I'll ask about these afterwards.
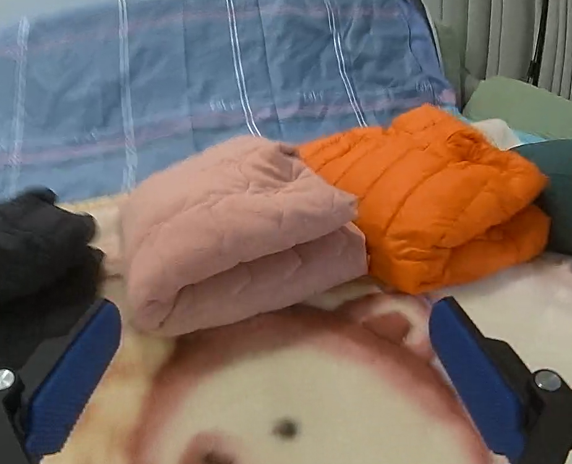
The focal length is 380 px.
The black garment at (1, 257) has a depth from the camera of 249 millimetres.
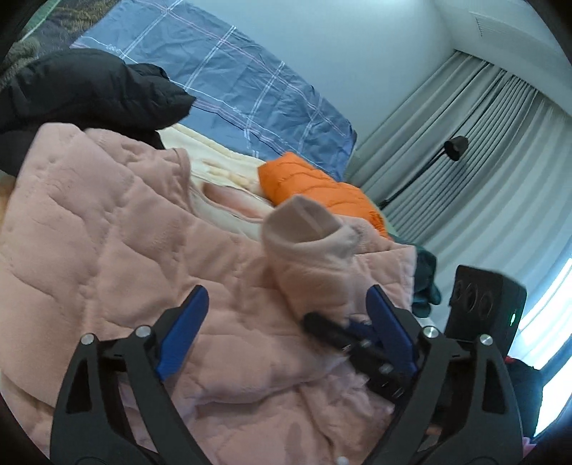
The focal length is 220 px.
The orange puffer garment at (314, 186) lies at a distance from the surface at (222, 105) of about 591 millimetres.
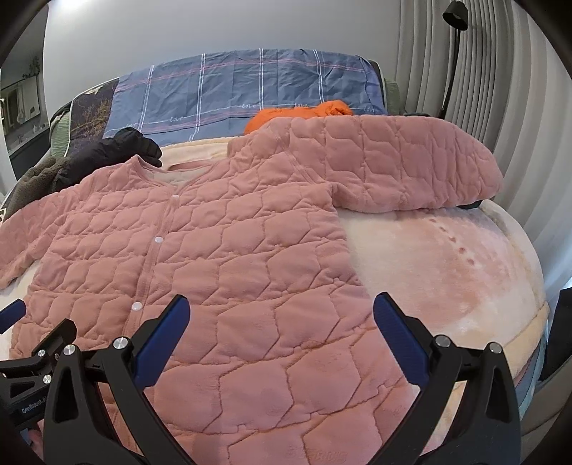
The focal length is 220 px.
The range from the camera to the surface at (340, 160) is 251 millimetres.
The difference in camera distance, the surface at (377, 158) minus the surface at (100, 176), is -38 millimetres.
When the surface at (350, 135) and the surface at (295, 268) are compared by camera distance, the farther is the surface at (350, 135).
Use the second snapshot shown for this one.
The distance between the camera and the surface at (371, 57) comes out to 1024 millimetres.
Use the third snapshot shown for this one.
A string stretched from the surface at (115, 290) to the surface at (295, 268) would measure 179 millimetres.
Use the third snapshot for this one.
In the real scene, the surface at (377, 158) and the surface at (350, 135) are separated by 45 millimetres, point to point.
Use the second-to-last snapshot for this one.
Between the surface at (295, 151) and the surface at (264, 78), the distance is 396 millimetres.
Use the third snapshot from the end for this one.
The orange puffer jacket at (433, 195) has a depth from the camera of 342 millimetres.
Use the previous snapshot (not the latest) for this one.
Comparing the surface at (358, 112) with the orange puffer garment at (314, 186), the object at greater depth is the surface at (358, 112).
